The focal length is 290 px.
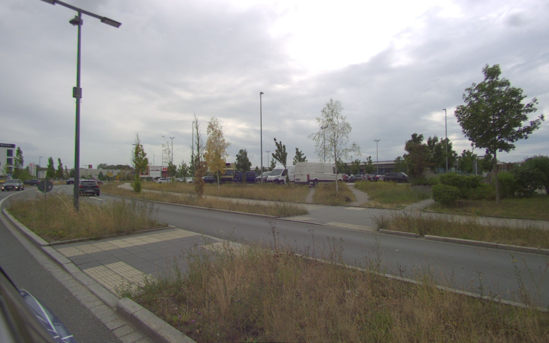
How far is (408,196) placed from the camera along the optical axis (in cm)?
1729

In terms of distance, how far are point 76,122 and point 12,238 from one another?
4.10m

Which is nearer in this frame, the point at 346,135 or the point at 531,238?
the point at 531,238

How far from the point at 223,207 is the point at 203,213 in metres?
1.33

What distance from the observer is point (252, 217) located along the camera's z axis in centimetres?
1187

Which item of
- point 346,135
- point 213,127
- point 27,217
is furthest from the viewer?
point 213,127

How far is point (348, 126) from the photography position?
1905cm

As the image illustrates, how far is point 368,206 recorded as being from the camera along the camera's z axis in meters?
15.2

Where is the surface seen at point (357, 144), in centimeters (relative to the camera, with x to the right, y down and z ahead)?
(575, -165, 1876)

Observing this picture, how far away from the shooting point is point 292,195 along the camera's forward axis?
2169 centimetres

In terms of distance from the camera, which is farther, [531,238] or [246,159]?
[246,159]

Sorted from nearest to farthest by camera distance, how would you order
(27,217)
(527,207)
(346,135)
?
(27,217), (527,207), (346,135)

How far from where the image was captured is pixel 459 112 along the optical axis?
13.8 m

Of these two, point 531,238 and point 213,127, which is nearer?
point 531,238

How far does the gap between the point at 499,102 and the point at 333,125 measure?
885 cm

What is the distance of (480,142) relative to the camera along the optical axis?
44.4 ft

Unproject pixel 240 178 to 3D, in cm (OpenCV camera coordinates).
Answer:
(-403, 104, 3860)

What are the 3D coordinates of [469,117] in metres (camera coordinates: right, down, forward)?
(9.61, -2.52, 13.78)

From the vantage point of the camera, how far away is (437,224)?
28.5 ft

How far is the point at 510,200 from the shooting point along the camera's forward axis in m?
13.4

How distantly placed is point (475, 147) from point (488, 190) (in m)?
2.57

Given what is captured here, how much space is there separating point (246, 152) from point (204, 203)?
19.4 metres

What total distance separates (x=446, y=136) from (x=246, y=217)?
3958 cm
